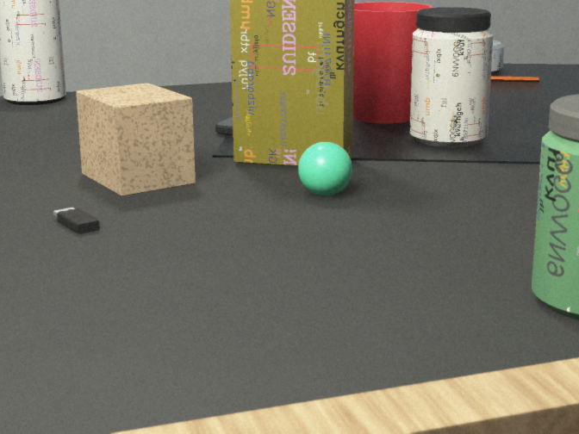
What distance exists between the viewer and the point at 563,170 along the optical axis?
509 mm

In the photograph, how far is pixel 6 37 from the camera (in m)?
1.06

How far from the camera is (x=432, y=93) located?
86.6 cm

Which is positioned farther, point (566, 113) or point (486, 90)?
point (486, 90)

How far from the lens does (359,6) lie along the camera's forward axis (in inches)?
39.43

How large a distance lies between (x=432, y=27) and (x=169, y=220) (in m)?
0.30

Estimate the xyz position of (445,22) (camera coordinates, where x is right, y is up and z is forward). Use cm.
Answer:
(13.1, 16.3, 84.7)

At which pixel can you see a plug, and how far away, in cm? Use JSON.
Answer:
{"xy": [77, 220], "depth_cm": 67.0}

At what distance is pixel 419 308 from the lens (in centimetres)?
54.5

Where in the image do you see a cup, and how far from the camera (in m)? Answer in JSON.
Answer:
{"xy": [383, 60], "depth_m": 0.947}

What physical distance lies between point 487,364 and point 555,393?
0.25 metres

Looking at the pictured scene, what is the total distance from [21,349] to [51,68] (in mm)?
626

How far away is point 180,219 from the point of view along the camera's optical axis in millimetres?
698

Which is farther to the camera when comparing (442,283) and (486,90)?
(486,90)

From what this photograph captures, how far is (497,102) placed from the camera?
1065 mm

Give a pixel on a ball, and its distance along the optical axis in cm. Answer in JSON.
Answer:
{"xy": [325, 169], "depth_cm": 72.5}

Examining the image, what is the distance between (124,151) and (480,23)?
0.32 meters

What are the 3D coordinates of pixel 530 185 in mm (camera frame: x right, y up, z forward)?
(184, 24, 771)

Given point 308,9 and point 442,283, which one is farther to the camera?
point 308,9

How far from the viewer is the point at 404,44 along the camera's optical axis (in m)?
0.94
